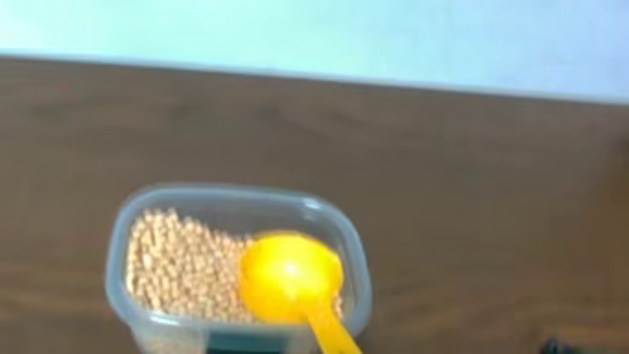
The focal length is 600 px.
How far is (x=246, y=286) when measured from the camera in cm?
36.0

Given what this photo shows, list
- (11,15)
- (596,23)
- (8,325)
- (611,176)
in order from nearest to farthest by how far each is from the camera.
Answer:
(8,325)
(11,15)
(611,176)
(596,23)

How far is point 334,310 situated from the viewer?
369 millimetres

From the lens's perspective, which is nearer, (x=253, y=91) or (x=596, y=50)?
(x=253, y=91)

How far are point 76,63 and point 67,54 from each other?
0.054 feet

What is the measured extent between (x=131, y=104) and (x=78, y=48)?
0.344 feet

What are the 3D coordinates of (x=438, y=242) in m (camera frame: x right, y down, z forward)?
(0.101, 0.056, 0.528)

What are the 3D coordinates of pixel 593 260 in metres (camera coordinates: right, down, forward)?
(0.233, 0.073, 0.551)

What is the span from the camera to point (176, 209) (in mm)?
397

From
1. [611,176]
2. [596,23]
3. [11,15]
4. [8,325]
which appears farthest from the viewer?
[596,23]

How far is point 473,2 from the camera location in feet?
2.226

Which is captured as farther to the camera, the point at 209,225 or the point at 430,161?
the point at 430,161

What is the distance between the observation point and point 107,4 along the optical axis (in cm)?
60.4

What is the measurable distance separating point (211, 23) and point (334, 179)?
8.77 inches

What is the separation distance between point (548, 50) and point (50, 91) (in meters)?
0.549

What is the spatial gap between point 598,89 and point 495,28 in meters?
0.167

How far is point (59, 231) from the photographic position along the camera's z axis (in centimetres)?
44.0

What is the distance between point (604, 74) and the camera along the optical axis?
2.514 feet

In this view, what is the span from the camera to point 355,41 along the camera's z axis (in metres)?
0.681

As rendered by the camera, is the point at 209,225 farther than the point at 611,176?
No

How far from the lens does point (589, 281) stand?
527 mm

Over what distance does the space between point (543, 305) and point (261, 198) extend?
24.3 centimetres

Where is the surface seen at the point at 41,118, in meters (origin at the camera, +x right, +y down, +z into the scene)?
(-0.260, -0.056, 0.541)
